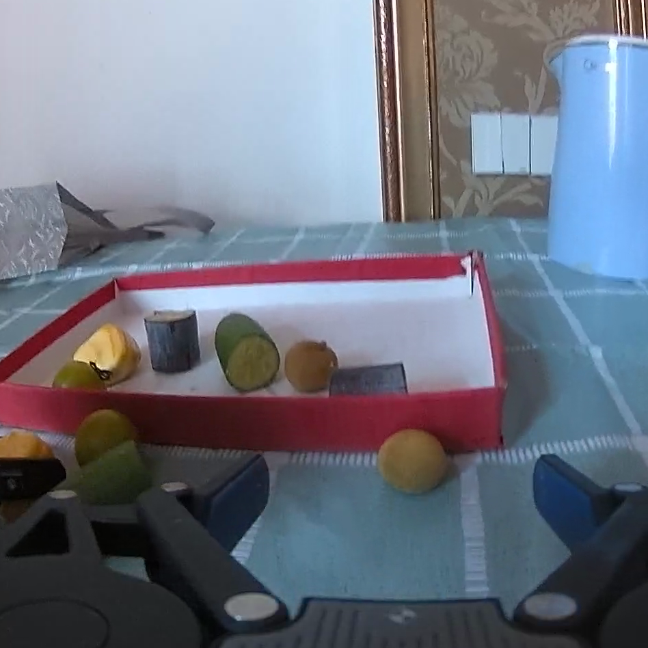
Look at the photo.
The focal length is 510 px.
Would the blue kettle take up more room on the table than the small yellow fruit near <415, 464>? yes
Looking from the camera, should the label 'the blue kettle is on the right of the small yellow fruit near <415, 464>' be rejected? no
Which side of the blue kettle needs a block so the green fruit near <247, 353> can't slide sideways into it, left or right, from the camera's view? left
In the camera's image, would moving the small yellow fruit near <415, 464> straight to the right head it toward the green fruit near <247, 353>? no
Were both items moved onto the same ray from the camera without changing their distances, which would be the occluded one, the small yellow fruit near <415, 464> or the blue kettle? the blue kettle
If they were matching objects, which would take up more pixels in this wrist-camera shot, the blue kettle or the green fruit near <247, 353>? the green fruit
